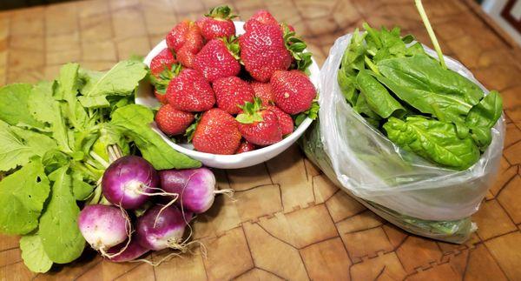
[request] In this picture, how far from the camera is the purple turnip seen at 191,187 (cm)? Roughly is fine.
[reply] 48 cm
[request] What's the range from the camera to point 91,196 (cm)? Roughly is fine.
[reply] 50 cm
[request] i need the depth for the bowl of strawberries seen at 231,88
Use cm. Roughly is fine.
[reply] 49 cm
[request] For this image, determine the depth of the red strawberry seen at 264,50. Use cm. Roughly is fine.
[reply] 49 cm
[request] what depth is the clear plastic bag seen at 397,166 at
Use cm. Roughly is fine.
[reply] 46 cm
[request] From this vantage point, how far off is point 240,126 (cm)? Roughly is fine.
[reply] 48 cm
